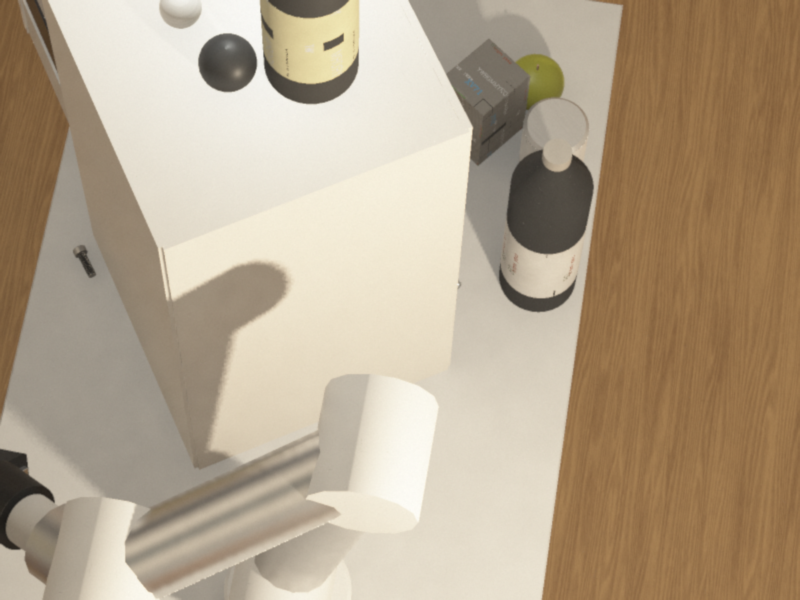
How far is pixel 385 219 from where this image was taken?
93.80 inches

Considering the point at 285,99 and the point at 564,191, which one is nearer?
the point at 285,99

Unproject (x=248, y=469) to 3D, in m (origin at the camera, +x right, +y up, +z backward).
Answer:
(-0.135, -0.151, -2.244)

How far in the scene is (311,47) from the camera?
2204mm

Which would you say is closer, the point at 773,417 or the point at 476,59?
the point at 476,59

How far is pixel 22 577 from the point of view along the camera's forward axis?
2.706 m

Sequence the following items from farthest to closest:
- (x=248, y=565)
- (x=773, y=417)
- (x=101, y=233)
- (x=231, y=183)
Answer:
(x=773, y=417), (x=101, y=233), (x=248, y=565), (x=231, y=183)

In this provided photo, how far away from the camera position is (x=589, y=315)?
3830mm

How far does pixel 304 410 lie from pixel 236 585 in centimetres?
24.8

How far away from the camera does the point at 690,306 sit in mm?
3839

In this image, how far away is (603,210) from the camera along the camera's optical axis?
3.903 meters

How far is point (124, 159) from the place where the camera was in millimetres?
2273

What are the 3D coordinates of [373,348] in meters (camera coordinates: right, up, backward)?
(-0.028, -0.051, -2.661)

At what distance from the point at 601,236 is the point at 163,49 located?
65.22 inches

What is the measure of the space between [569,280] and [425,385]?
0.652 feet

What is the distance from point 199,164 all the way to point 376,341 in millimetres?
438

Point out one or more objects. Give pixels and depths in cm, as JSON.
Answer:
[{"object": "box", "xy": [490, 97], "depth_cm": 281.2}, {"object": "bottle", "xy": [545, 227], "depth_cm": 264.1}]

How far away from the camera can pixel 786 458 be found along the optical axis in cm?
374.1
